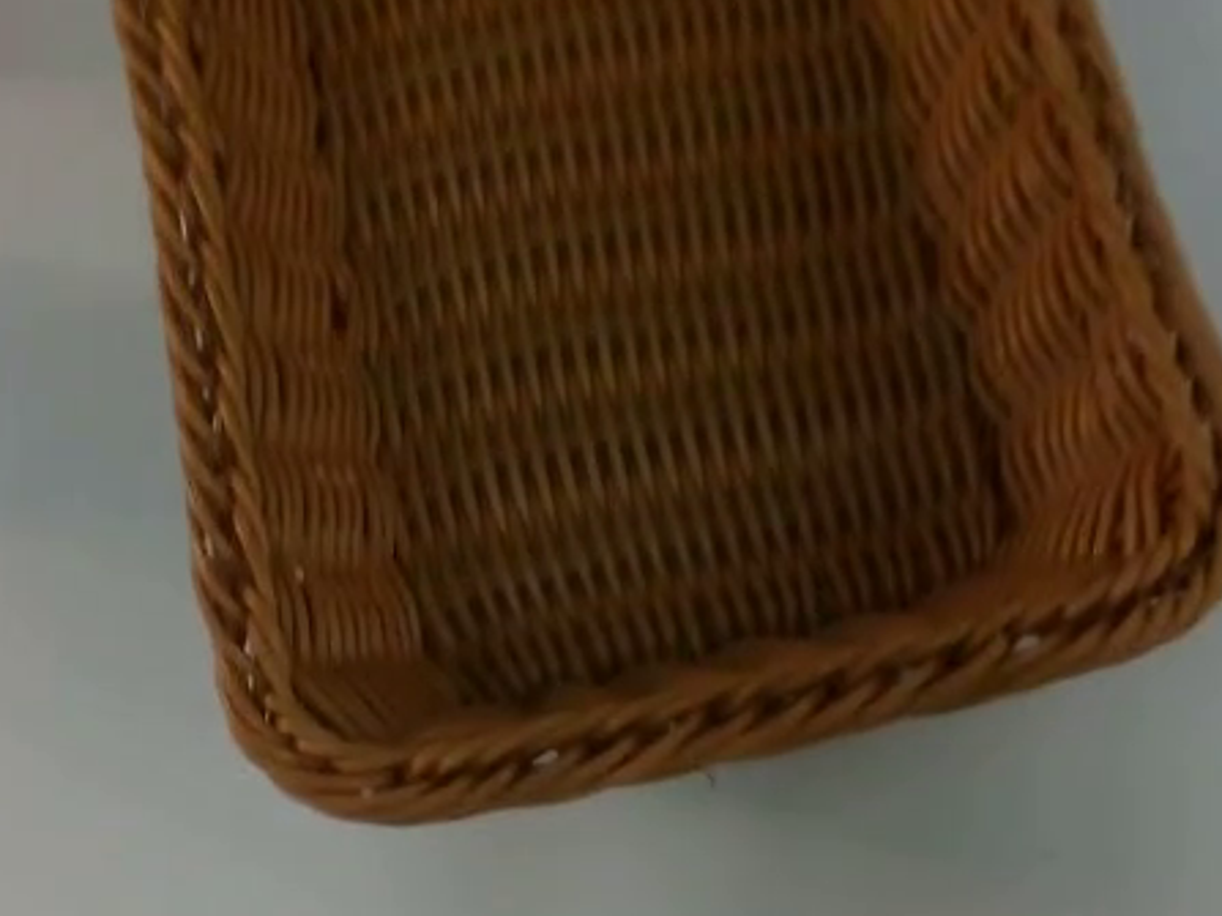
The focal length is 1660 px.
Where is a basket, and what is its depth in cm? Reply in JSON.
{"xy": [665, 715], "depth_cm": 29.3}
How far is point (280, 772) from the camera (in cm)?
29.5
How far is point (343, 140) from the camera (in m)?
0.38
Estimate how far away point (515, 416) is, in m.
0.36
